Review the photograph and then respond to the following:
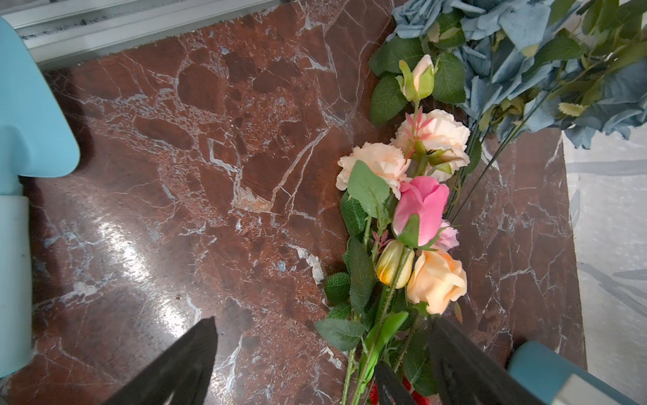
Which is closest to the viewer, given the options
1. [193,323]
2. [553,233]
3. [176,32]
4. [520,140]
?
[176,32]

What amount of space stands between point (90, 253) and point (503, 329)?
21.59 inches

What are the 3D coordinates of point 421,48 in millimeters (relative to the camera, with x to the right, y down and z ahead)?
(94, -137, 216)

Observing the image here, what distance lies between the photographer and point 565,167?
0.404m

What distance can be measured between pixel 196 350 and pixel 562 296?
25.59 inches

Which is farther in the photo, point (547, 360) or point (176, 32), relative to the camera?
point (547, 360)

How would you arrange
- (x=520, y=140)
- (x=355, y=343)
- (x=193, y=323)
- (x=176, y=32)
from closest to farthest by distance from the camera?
(x=176, y=32)
(x=193, y=323)
(x=355, y=343)
(x=520, y=140)

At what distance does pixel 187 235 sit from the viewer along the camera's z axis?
19.0 cm

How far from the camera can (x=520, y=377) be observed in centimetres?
37.0

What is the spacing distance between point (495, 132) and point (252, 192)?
0.307 metres

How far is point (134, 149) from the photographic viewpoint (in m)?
0.171

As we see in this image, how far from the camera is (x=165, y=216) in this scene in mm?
183

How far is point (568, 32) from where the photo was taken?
0.646ft

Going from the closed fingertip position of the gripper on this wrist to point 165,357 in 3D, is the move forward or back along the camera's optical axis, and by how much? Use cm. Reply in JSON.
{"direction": "back", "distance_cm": 2.4}

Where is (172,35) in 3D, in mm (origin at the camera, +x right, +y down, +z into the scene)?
(-114, -118, 173)

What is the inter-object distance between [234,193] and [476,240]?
0.335 m

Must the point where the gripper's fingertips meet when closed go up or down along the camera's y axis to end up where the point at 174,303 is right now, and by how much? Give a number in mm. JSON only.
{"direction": "down", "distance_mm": 31}

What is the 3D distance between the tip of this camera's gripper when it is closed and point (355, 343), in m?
0.150

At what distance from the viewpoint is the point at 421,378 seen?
218 mm

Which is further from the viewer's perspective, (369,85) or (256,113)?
(369,85)

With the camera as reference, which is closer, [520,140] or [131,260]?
[131,260]

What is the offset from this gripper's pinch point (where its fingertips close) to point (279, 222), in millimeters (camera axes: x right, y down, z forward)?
(-41, -31, 123)

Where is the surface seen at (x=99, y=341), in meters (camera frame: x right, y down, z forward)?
(-0.173, 0.102, 0.175)

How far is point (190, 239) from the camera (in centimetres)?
19.1

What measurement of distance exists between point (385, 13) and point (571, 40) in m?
0.163

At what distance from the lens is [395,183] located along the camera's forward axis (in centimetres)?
18.9

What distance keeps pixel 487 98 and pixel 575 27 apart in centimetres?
8.0
